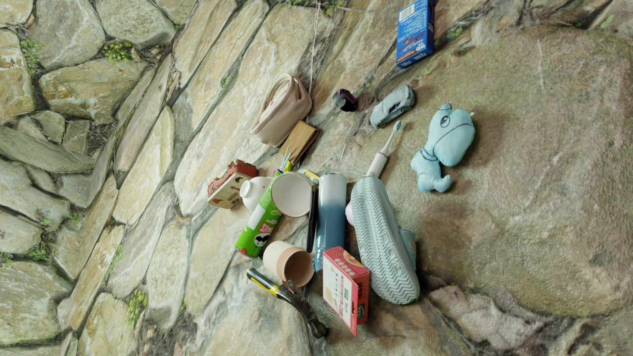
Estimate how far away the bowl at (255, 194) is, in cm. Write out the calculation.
Endpoints: (271, 177), (250, 211)
True size ≈ 11.3 cm
Size in pixels = √((271 − 250)² + (211 − 177)²) = 40 px
Focal length ≈ 450 px
Distance = focal length × true size / size in pixels = 450 × 11.3 / 40 = 127.1 cm
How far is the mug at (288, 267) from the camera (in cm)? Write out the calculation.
Endpoints: (263, 253), (313, 275)
True size ≈ 12.5 cm
Size in pixels = √((313 − 263)² + (275 − 253)²) = 55 px
Distance = focal length × true size / size in pixels = 450 × 12.5 / 55 = 102.3 cm
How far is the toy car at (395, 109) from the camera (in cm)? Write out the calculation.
Endpoints: (370, 121), (414, 92)
True size ≈ 11.5 cm
Size in pixels = √((414 − 370)² + (121 − 92)²) = 53 px
Distance = focal length × true size / size in pixels = 450 × 11.5 / 53 = 97.6 cm
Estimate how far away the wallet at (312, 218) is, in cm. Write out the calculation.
Endpoints: (315, 184), (309, 253)
True size ≈ 15.4 cm
Size in pixels = √((315 − 309)² + (253 − 184)²) = 69 px
Distance = focal length × true size / size in pixels = 450 × 15.4 / 69 = 100.4 cm
